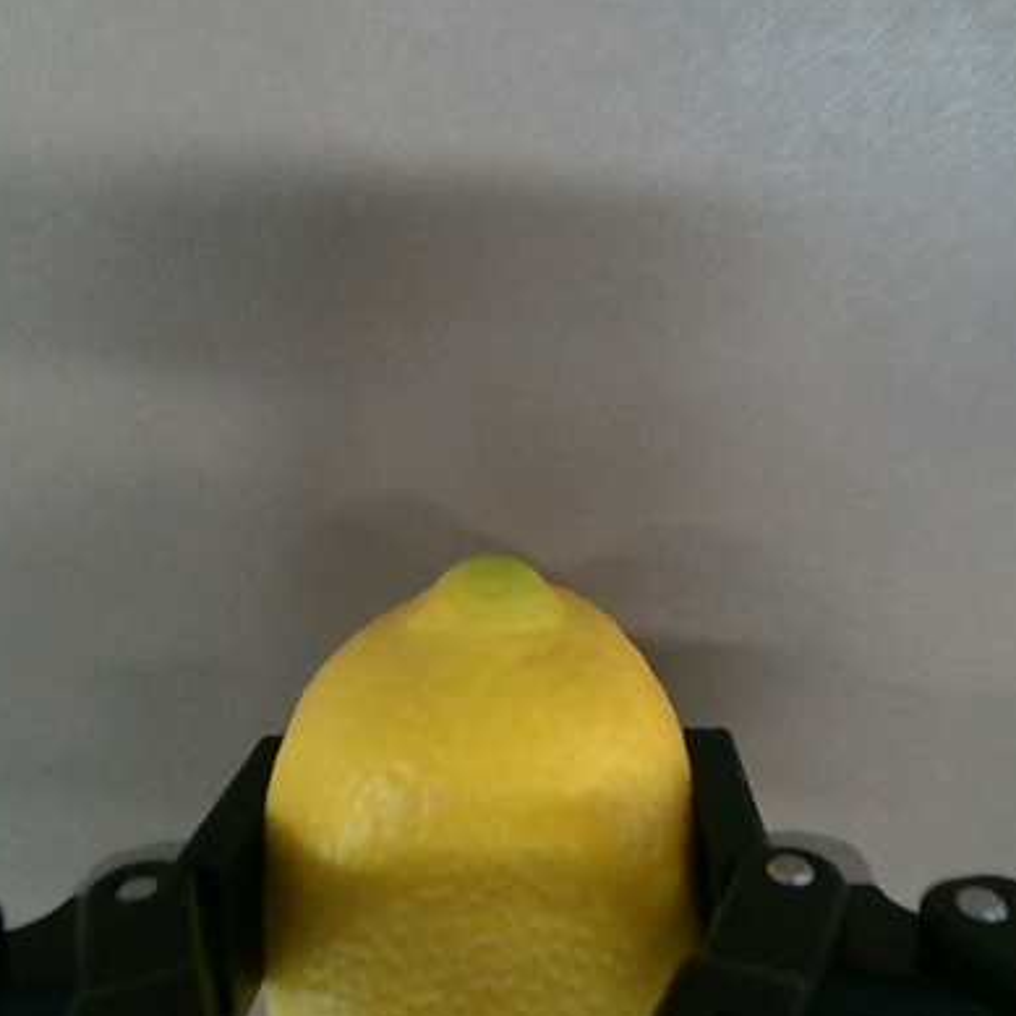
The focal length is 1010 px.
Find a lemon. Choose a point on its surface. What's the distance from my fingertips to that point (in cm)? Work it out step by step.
Where the fingertips would meet: at (493, 776), depth ≈ 16.4 cm
Lemon: at (481, 810), depth ≈ 12.7 cm
Forward = object depth − fingertip depth = 12.7 − 16.4 = -3.7 cm
Right of the fingertips ≈ 0.1 cm
Down from the fingertips ≈ -0.9 cm
Total distance = √(forward² + right² + down²) = √((-3.7)² + 0.1² + (-0.9)²) = 3.8 cm
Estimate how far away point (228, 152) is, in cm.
16.2
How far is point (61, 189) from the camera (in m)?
0.17
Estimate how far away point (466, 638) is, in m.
0.14
